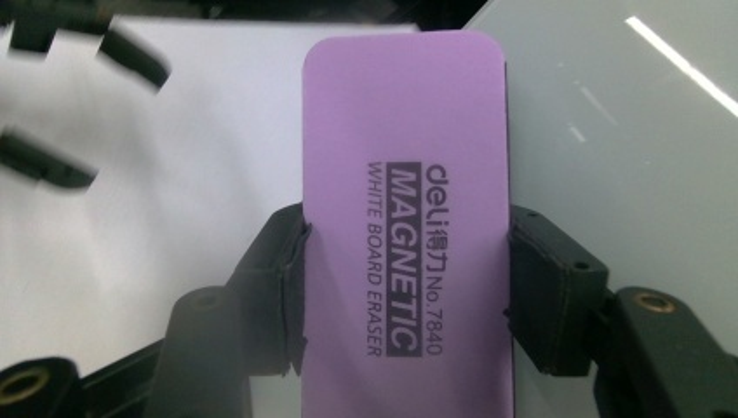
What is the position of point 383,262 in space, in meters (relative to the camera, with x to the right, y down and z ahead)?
(0.004, 0.012, 0.086)

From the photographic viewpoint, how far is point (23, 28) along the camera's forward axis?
208mm

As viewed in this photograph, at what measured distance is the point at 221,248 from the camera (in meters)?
0.267

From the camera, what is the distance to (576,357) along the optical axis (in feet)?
0.230

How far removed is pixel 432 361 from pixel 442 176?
0.042 metres

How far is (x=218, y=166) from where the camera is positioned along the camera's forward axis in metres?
0.299

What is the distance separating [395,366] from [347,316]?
0.052 feet

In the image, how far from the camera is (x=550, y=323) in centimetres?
7.0

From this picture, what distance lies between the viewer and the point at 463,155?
0.276 feet

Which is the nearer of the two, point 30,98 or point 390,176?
point 390,176

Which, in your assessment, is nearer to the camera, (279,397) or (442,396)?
(442,396)

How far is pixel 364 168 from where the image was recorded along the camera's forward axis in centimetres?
8.7

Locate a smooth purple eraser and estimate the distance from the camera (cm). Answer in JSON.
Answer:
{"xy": [406, 175], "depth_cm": 8.6}

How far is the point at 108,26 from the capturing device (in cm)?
23.2

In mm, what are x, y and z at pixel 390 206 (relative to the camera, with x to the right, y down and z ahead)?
(5, 0, 86)

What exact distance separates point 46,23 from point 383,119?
0.235 metres

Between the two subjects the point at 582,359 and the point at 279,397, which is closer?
the point at 582,359

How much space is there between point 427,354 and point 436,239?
0.085 feet
